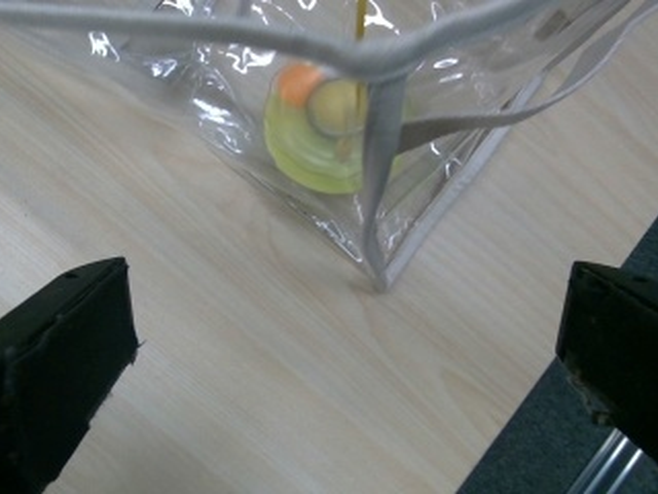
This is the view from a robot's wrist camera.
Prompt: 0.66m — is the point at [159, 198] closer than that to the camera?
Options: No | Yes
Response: Yes

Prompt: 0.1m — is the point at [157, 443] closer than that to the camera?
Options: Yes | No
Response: No

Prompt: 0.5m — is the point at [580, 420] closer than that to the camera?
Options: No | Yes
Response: No

